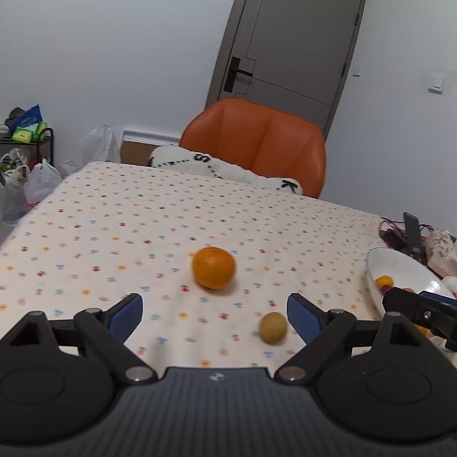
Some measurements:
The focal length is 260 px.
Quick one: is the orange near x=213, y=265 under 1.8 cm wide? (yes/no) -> no
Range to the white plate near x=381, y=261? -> 33.7 cm, roughly.
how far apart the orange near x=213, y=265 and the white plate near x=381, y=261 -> They're about 26.9 cm apart.
